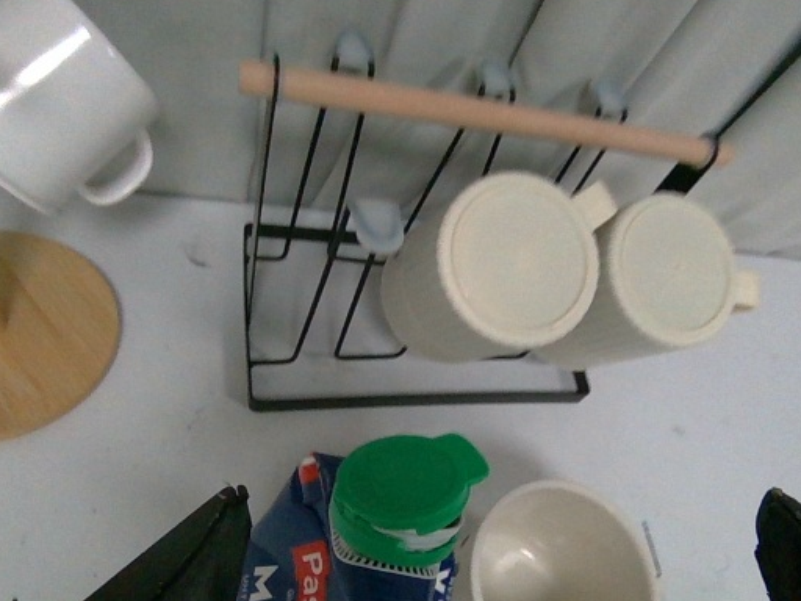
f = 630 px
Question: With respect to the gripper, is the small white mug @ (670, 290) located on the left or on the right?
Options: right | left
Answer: right

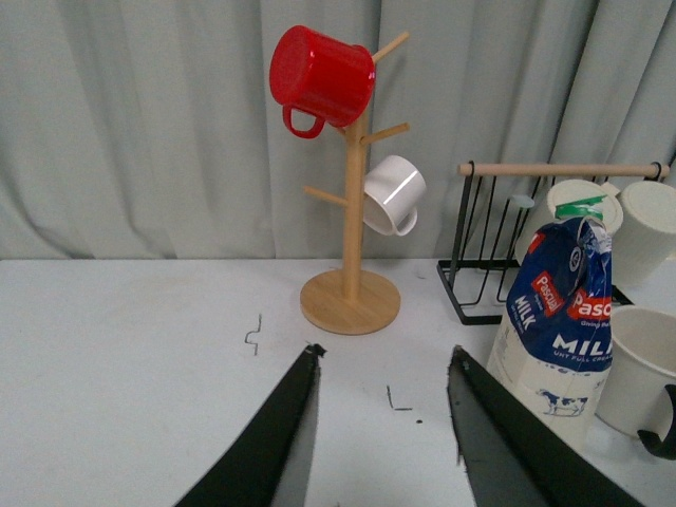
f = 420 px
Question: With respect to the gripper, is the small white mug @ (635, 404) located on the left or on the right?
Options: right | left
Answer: right

